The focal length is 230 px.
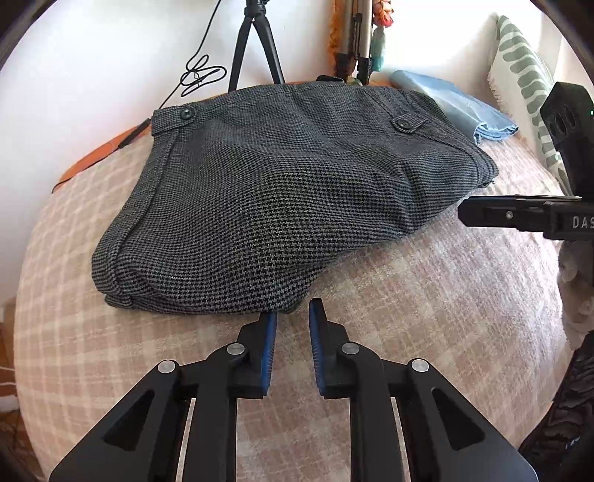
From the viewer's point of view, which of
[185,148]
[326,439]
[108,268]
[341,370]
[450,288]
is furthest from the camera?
[185,148]

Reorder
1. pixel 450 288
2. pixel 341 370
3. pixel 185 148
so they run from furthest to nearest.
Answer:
pixel 185 148
pixel 450 288
pixel 341 370

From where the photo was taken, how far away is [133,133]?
0.894 feet

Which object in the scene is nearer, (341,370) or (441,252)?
(341,370)

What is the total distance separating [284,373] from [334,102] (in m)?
0.27

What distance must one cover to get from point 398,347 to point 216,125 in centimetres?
25.8

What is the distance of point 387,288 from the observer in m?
0.14

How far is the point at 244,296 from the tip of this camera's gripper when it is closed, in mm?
31

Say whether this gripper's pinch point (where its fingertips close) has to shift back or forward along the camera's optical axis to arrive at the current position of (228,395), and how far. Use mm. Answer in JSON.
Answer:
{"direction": "back", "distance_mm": 75}

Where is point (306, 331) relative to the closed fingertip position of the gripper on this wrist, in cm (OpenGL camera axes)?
(0.9, -1.7, -0.2)

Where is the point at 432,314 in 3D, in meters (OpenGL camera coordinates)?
(0.098, -0.048, -0.133)

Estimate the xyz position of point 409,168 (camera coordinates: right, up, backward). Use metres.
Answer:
(0.091, 0.060, -0.154)

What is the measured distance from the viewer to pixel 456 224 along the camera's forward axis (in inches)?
6.97

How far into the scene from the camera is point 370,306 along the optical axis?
13.9 centimetres

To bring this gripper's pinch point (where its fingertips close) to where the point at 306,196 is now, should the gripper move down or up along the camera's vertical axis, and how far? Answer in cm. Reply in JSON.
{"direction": "up", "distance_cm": 6.3}

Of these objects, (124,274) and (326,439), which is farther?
(124,274)

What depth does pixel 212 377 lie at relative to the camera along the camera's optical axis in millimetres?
62

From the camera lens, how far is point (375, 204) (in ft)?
0.46

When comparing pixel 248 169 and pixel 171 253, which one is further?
pixel 248 169

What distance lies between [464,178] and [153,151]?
328 mm

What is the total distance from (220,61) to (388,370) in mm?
467

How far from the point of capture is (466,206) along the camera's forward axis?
0.12 m

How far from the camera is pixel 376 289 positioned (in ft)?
0.48

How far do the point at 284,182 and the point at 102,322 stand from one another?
18.3 centimetres

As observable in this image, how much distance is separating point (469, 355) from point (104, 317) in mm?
285

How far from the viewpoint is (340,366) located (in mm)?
70

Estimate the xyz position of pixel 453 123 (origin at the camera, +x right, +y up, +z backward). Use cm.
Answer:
(28.1, 21.4, -28.3)
